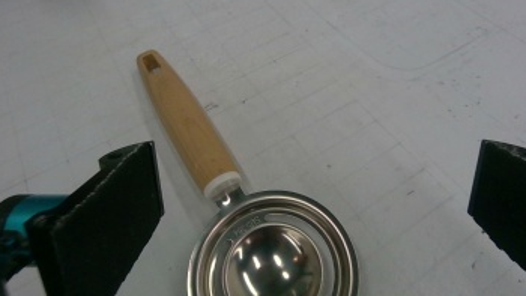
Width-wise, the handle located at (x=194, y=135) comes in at 0.02m.
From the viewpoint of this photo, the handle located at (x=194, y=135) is 0.17m away.
